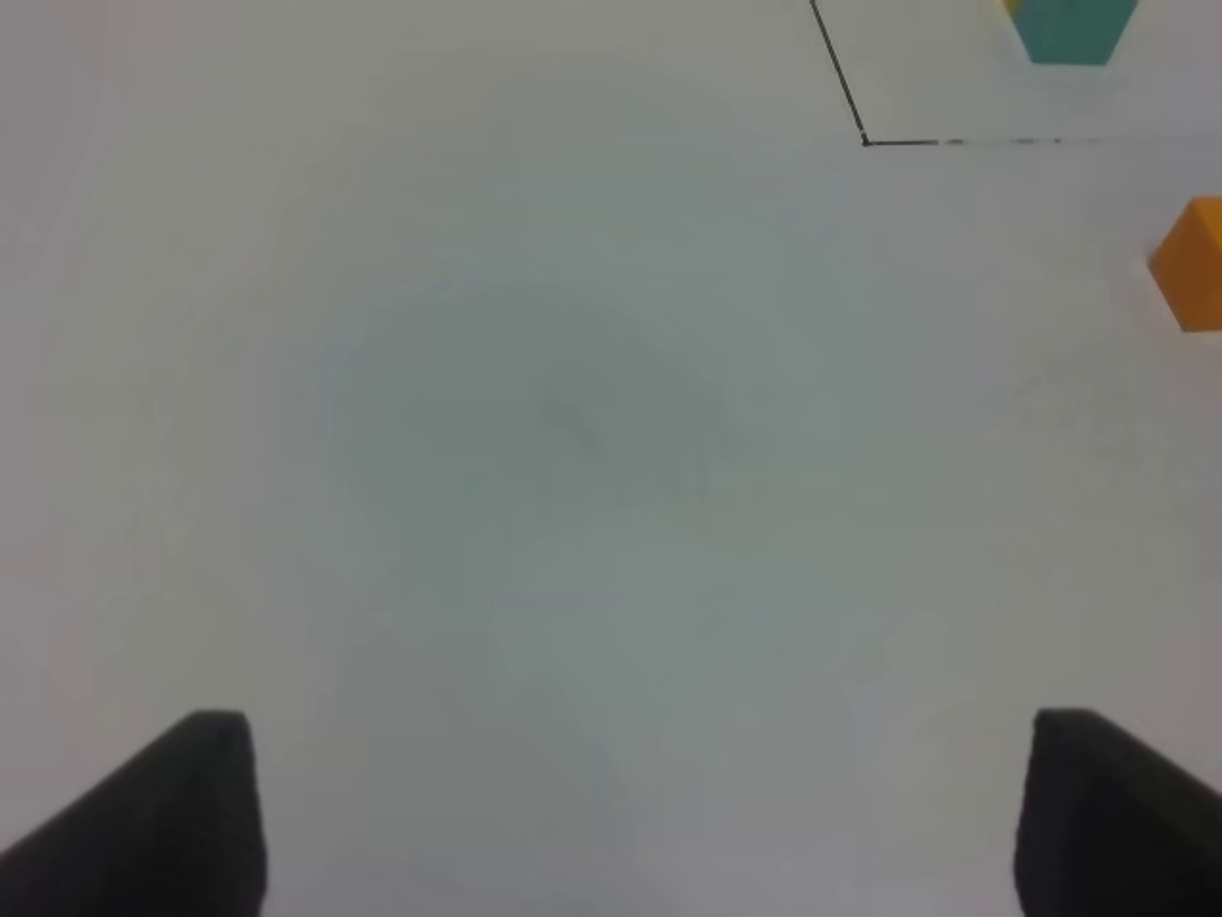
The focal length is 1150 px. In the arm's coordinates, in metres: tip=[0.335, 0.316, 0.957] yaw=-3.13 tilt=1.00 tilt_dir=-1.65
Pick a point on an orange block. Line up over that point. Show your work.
Orange block: at (1186, 266)
Spot straight below the gripper: below the image
Gap right in the image: about 0.261 m
Gap up in the image: about 0.290 m
Image right, in the arm's axes = (cos(yaw), sin(yaw)) = (cos(-3.13), sin(-3.13)) = (-1.000, -0.012)
Image up, in the arm's axes = (-sin(yaw), cos(yaw)) = (0.012, -1.000)
Move = gap right * image right + gap up * image up = 0.261 * (-1.000, -0.012) + 0.290 * (0.012, -1.000) = (-0.258, -0.293) m
Target = tip + move = (0.335, 0.316) + (-0.258, -0.293) = (0.077, 0.023) m
Distance to move = sqrt((-0.258)^2 + (-0.293)^2) = 0.390 m
Lined up before moving (within 0.02 m)? 0.390 >= 0.02, so no
